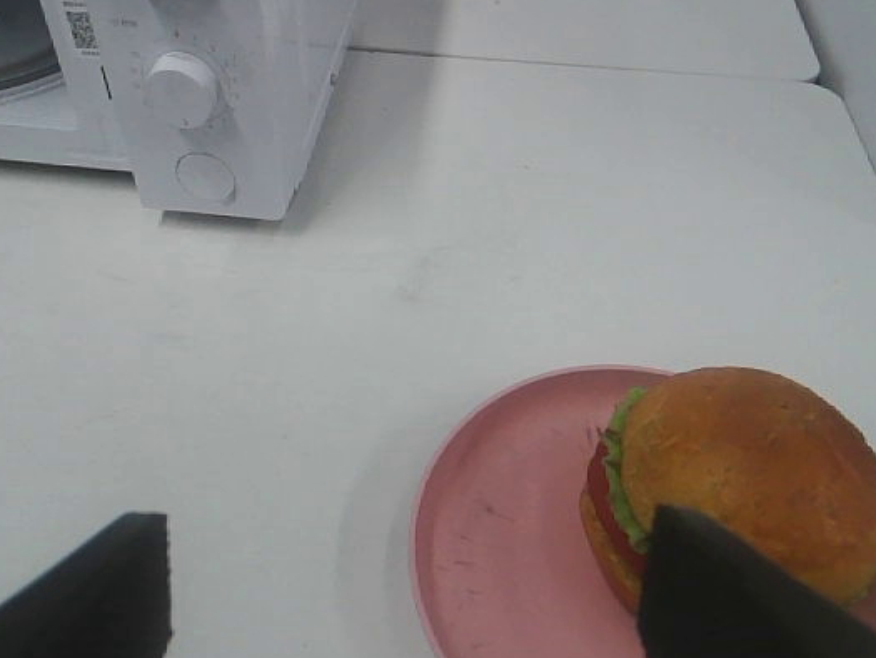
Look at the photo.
Seen from the wrist camera, the burger near (750, 488) is offset from the fingertips by 127 mm right.
Counting only the direction the gripper points, the burger near (750, 488) is ahead of the jaw tips by 163 mm.
